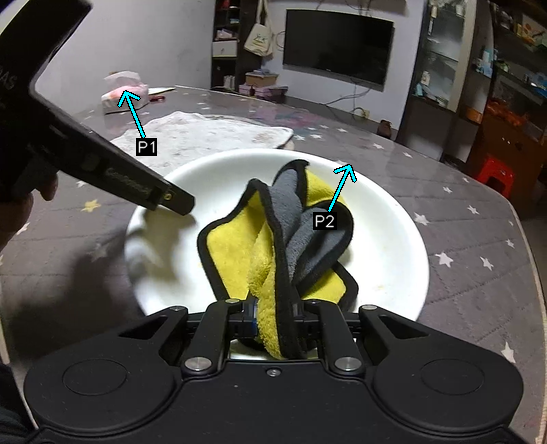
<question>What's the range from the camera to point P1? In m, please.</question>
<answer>0.52 metres.</answer>
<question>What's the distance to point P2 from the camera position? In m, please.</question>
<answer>0.36 metres.</answer>
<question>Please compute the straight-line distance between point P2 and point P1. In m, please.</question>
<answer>0.58 metres.</answer>
